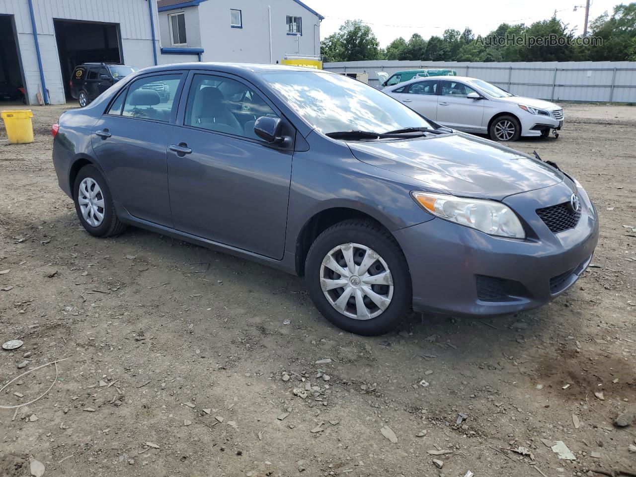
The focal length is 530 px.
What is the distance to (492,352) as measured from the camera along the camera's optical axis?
3400mm

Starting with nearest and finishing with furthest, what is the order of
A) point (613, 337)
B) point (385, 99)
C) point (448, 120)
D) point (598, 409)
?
point (598, 409) < point (613, 337) < point (385, 99) < point (448, 120)

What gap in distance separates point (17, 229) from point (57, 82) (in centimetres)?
2318

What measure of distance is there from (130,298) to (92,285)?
0.46 metres

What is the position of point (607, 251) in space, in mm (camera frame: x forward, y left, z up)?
(5047, -2740, -120)

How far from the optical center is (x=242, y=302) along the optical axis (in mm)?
4078

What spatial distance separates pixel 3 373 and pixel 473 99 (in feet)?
39.7

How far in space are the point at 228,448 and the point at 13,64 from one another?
3696 centimetres

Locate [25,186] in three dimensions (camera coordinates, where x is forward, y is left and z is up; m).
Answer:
(7.86, 4.31, 0.77)

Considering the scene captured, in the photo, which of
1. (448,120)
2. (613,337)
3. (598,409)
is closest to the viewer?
(598,409)

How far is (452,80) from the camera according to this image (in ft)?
43.9

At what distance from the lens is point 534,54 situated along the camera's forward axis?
4159 cm

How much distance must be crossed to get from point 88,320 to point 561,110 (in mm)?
12896

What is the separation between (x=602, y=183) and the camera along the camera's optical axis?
26.1ft

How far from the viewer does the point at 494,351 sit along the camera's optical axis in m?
3.41

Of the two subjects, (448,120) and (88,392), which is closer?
(88,392)

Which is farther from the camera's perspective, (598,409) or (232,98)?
(232,98)

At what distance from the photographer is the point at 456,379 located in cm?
312

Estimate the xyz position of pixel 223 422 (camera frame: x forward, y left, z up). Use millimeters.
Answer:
(2736, 483, -945)

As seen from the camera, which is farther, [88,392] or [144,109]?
[144,109]

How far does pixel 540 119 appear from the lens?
1255 cm

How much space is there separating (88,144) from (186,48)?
29122 millimetres

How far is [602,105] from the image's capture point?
27094 mm
